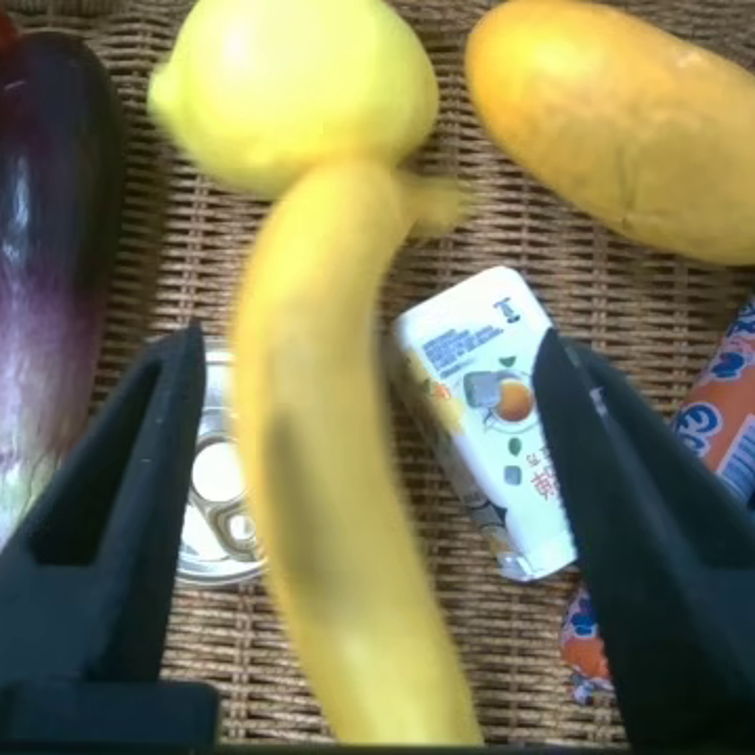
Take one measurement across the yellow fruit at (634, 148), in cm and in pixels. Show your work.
Physical size ~ 5.4 cm
Edges: (601, 220), (683, 43)
Apparent size = sqrt((683 - 601)**2 + (220 - 43)**2) = 195 px
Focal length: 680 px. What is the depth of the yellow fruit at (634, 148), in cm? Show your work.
Depth = focal length * physical size / apparent size = 680 * 5.4 / 195 = 18.8 cm
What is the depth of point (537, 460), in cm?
18.0
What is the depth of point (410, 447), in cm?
22.6
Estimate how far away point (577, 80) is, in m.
0.196
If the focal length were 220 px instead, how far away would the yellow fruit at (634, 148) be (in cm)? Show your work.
Depth = focal length * physical size / apparent size = 220 * 5.4 / 195 = 6.1 cm
